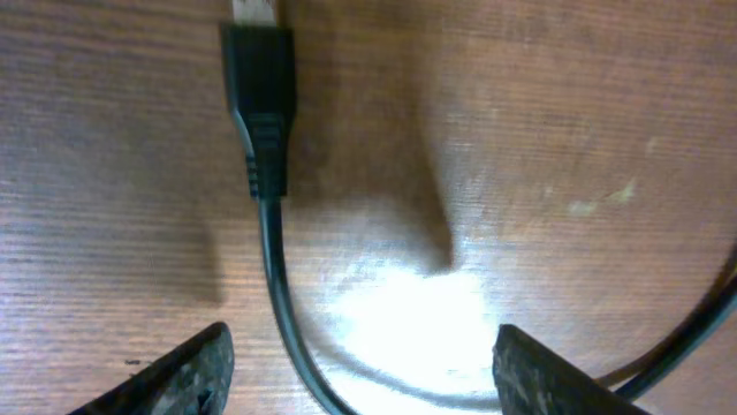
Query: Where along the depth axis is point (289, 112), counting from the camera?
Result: 0.089m
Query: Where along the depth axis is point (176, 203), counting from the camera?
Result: 0.098m
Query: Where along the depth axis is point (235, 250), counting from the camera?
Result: 0.105m
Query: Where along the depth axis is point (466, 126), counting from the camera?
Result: 0.103m
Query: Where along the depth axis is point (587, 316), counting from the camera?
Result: 0.130m
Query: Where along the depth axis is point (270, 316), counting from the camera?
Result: 0.114m
